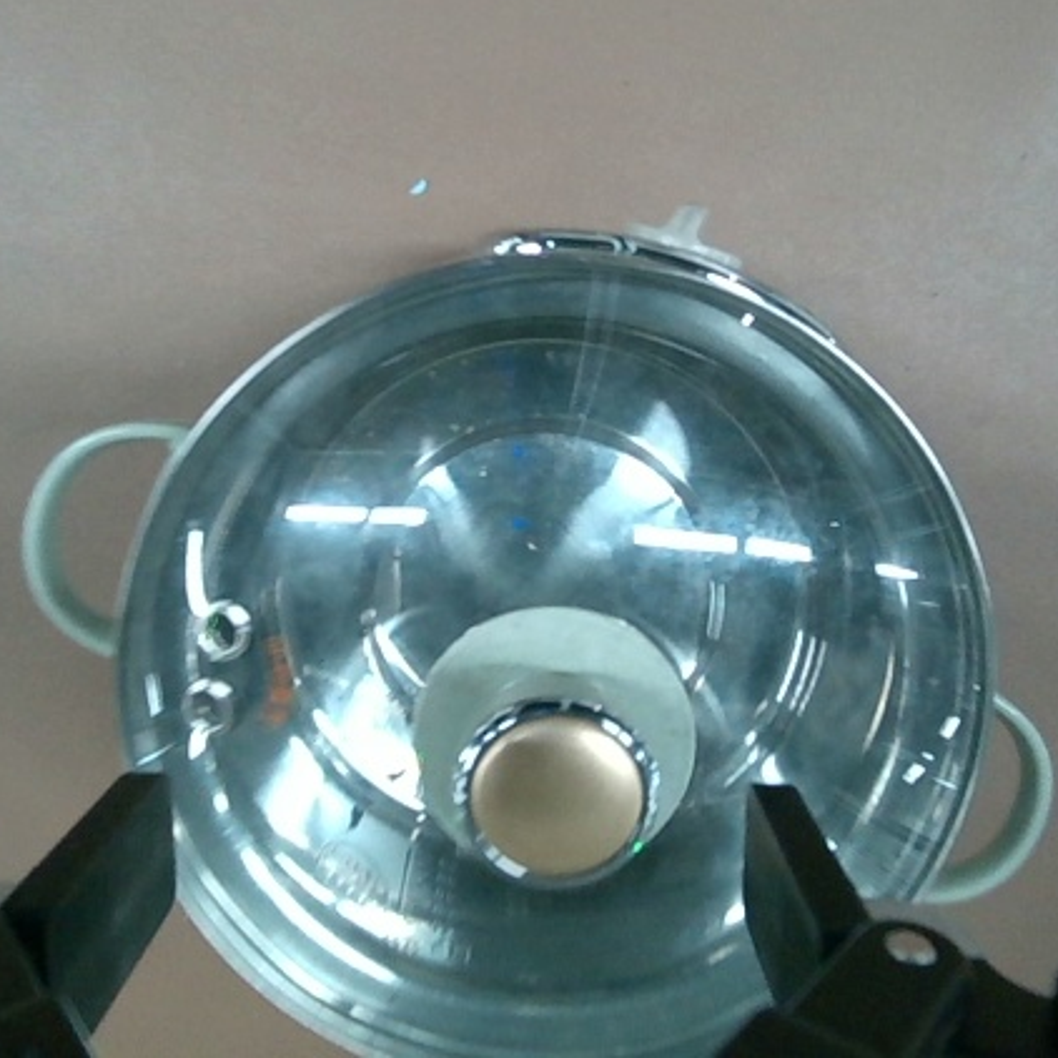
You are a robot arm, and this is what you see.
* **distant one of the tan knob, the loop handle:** the loop handle
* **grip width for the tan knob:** 1.5 inches
